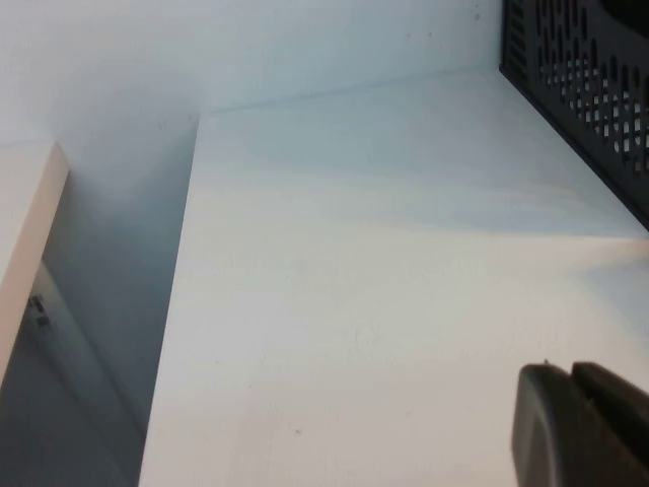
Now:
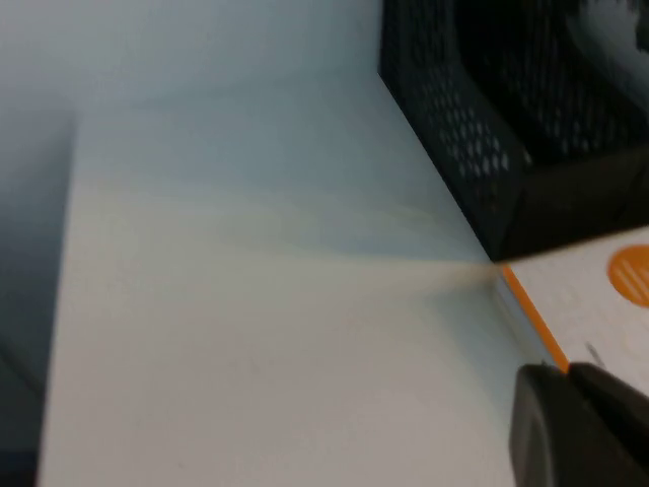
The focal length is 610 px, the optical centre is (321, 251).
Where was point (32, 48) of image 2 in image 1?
[161, 38]
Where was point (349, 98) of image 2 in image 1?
[468, 95]
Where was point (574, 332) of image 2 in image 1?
out of view
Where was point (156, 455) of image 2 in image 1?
[244, 398]
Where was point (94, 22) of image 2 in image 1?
[220, 14]
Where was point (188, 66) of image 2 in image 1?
[305, 62]
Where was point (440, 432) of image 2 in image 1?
hidden
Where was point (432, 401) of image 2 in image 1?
hidden
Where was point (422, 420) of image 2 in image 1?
hidden
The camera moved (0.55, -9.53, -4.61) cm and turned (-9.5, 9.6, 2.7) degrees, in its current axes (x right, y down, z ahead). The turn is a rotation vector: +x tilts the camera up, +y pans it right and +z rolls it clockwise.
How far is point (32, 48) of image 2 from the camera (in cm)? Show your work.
Same point in image 1: (161, 38)
Lens distortion: small
Corrected for the turn = (161, 38) rotated by (9.5, -9.6, -2.7) degrees = (13, -91)
Parallax in y = -91 - 48 = -139 px
Pixels from centre = -91 - 251 = -342 px
Depth = (focal length * move down - pixels from centre * move ahead) / parallax = (610 * (-9.53) - (-342) * (-4.61)) / (-139) = (-5813.3 - 1576.62) / (-139) = -7389.92 / (-139) = 53.2 cm
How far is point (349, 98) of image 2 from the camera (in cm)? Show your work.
Same point in image 1: (468, 95)
Lens distortion: small
Corrected for the turn = (468, 95) rotated by (9.5, -9.6, -2.7) degrees = (358, -18)
Parallax in y = -18 - 98 = -116 px
Pixels from centre = -18 - 251 = -269 px
Depth = (focal length * move down - pixels from centre * move ahead) / parallax = (610 * (-9.53) - (-269) * (-4.61)) / (-116) = (-5813.3 - 1240.09) / (-116) = -7053.39 / (-116) = 60.8 cm
